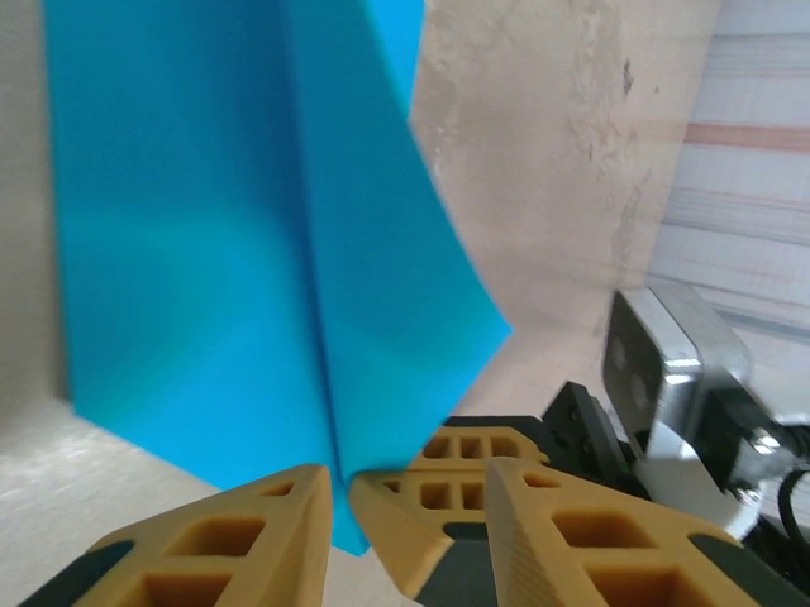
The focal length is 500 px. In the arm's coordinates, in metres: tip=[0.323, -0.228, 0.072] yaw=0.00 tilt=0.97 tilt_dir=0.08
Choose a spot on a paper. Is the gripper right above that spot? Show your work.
Paper: pixel (280, 309)
Spot straight below the gripper: (225, 390)
Offset right in the image ≈ 0.017 m
Offset up in the image ≈ 0.017 m
Image right, in the arm's axes = (cos(yaw), sin(yaw)) = (cos(0.00), sin(0.00)) = (1.000, 0.000)
Image up, in the arm's axes = (-sin(yaw), cos(yaw)) = (0.000, 1.000)
Move = offset right · image right + offset up · image up = 0.017 · (1.000, 0.000) + 0.017 · (0.000, 1.000) = (0.017, 0.017) m
New position = tip + move = (0.323, -0.228) + (0.017, 0.017) = (0.340, -0.211) m
Distance to move = √(0.017² + 0.017²) = 0.024 m
Lined up (within 0.02 m)? 0.024 ≥ 0.02, so no
